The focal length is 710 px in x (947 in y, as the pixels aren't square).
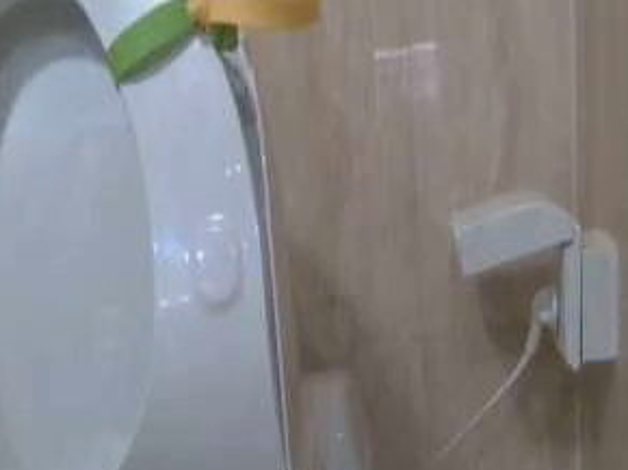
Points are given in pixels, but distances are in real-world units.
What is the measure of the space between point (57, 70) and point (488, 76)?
50.2cm

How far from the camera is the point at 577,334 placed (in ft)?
2.38

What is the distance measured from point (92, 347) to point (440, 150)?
470 mm

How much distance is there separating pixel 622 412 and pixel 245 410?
0.42 meters

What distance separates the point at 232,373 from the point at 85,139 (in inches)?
8.31

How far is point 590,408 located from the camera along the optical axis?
81.4 cm

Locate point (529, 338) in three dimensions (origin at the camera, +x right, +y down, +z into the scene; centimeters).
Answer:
(25.9, 9.4, 82.7)

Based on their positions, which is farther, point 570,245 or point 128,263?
point 570,245

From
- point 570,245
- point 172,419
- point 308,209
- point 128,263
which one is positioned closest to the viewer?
point 172,419

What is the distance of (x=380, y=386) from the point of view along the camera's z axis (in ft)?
2.78

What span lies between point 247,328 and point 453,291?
1.446 ft

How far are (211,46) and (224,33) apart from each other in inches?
0.49

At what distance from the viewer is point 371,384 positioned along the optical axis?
2.770 feet

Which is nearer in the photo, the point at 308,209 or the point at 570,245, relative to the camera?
the point at 570,245

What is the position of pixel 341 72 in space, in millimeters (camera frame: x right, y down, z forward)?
(33, -144, 866)

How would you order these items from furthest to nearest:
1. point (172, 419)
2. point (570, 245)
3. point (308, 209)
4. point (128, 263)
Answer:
1. point (308, 209)
2. point (570, 245)
3. point (128, 263)
4. point (172, 419)

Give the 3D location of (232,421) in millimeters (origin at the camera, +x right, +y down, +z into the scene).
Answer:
(-57, 98, 487)

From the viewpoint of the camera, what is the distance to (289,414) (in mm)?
492

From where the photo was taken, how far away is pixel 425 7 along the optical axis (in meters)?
0.89

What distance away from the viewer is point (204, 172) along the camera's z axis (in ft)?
1.68

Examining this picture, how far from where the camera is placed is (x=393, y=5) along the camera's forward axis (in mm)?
897

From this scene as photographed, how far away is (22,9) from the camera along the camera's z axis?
23.84 inches

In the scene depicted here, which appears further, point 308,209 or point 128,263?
point 308,209
